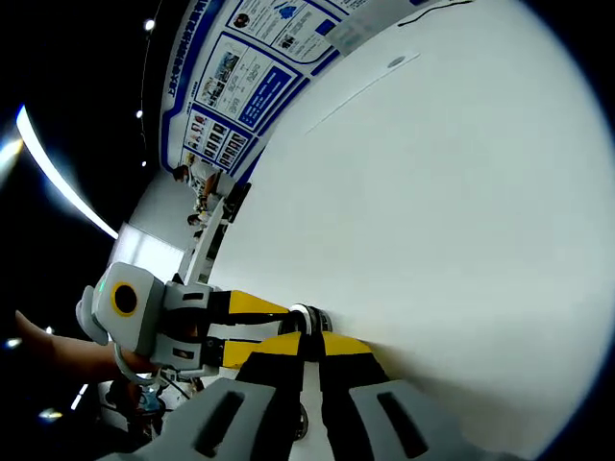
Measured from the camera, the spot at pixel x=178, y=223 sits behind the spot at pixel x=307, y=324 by 3.61 metres.
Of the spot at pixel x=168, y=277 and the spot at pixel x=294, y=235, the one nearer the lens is the spot at pixel x=294, y=235.
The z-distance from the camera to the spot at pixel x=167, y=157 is 3.16 metres.
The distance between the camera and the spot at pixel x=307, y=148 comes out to 0.35 metres.
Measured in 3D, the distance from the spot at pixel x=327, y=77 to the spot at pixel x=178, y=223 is 4.31 metres.
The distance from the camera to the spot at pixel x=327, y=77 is 0.63 metres.
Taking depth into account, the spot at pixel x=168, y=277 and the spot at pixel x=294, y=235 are 4.47 metres apart.
